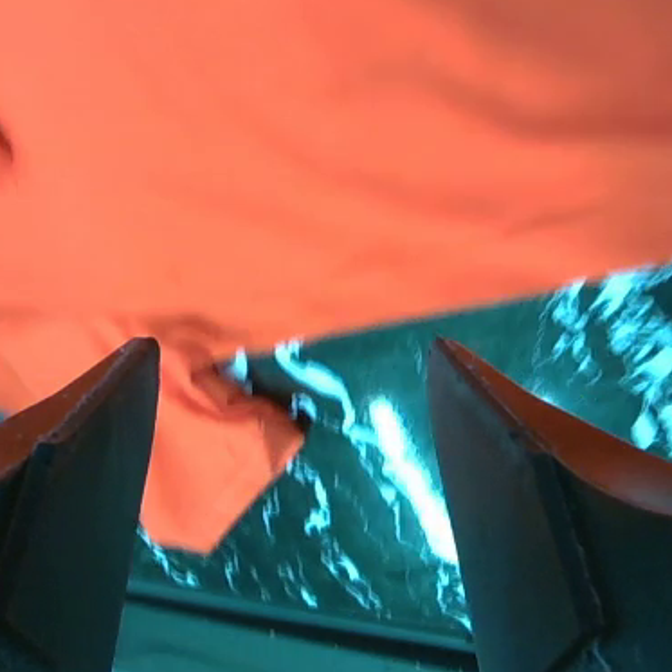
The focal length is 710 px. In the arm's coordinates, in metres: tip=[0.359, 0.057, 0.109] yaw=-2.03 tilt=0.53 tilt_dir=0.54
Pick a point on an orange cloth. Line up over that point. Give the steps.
Orange cloth: pixel (213, 87)
Where the gripper would land: (431, 163)
Gap right in the image: about -0.079 m
Gap up in the image: about 0.013 m
Image right, in the arm's axes = (cos(yaw), sin(yaw)) = (cos(-2.03), sin(-2.03)) = (-0.443, -0.896)
Image up, in the arm's axes = (-sin(yaw), cos(yaw)) = (0.896, -0.443)
Move = gap right * image right + gap up * image up = -0.079 * (-0.443, -0.896) + 0.013 * (0.896, -0.443) = (0.047, 0.065) m
Target = tip + move = (0.359, 0.057) + (0.047, 0.065) = (0.406, 0.122) m
Distance to move = sqrt(0.047^2 + 0.065^2) = 0.080 m
Lined up before the move (within 0.02 m)? 0.080 >= 0.02, so no
